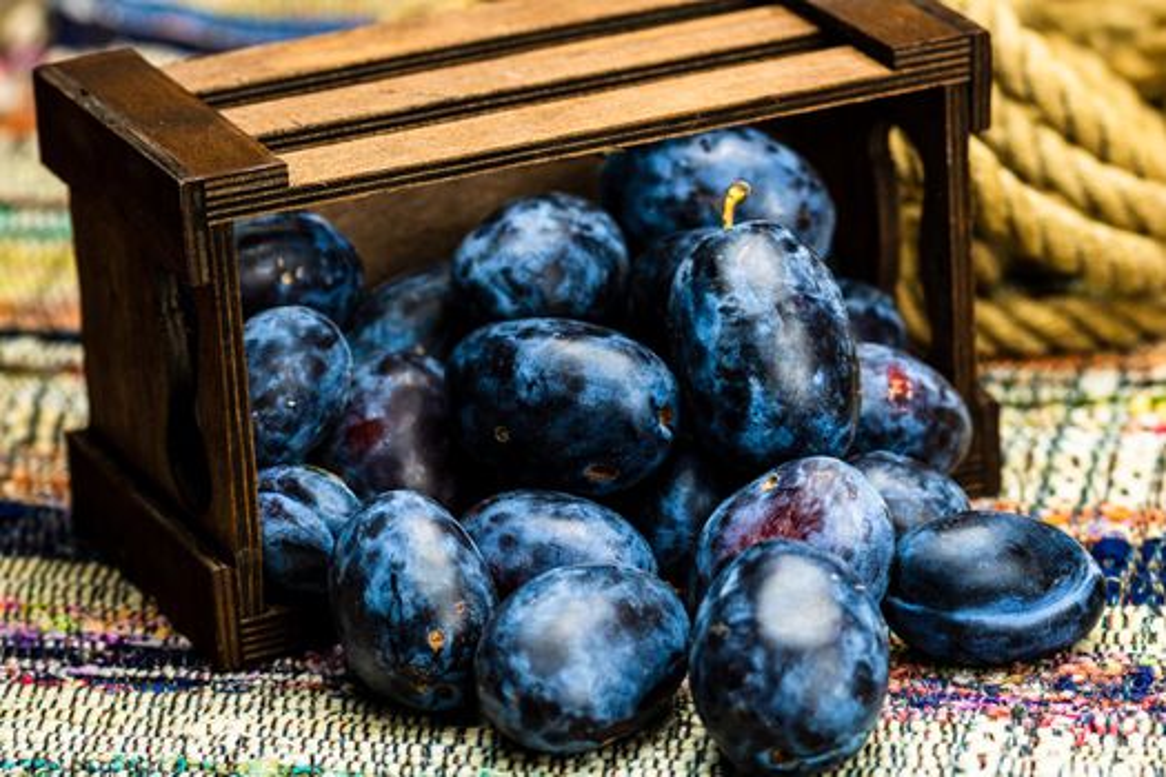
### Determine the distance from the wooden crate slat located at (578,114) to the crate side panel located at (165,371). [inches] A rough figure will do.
They're about 4 inches apart.

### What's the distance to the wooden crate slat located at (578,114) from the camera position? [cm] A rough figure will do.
Roughly 74 centimeters.

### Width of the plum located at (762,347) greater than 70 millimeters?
No

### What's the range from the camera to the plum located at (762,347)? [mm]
It's 719 millimeters away.

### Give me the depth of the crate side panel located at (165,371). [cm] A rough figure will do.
Depth: 74 centimeters.

